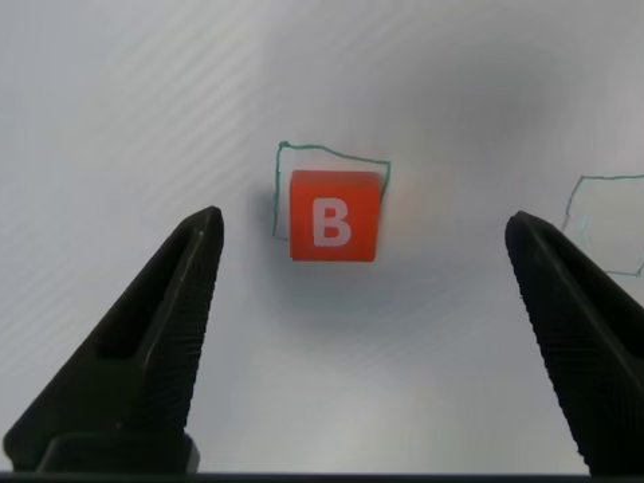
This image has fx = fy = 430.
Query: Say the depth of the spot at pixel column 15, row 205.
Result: 16cm or so.
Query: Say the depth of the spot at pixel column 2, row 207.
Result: 16cm or so.
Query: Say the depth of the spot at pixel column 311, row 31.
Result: 14cm or so.
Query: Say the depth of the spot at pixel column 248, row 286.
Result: 18cm or so.
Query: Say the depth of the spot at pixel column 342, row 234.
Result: 15cm or so.
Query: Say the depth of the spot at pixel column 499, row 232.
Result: 17cm or so.
